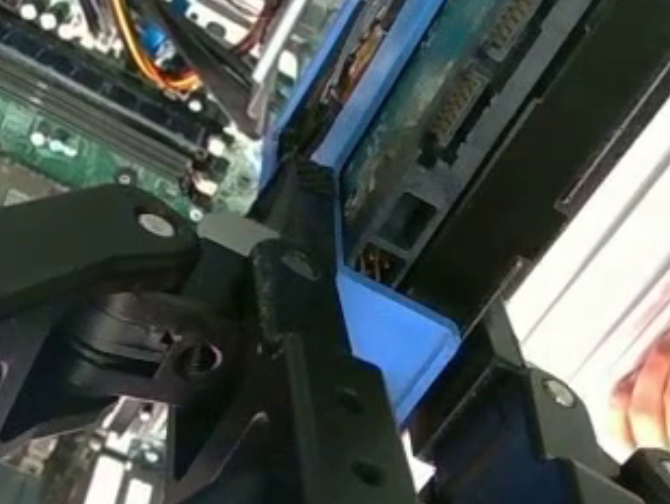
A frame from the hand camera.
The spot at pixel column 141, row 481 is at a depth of 0.498 m.
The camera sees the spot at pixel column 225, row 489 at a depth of 0.081 m.
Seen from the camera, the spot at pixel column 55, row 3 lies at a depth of 0.379 m.
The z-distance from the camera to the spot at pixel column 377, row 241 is 0.132 m.
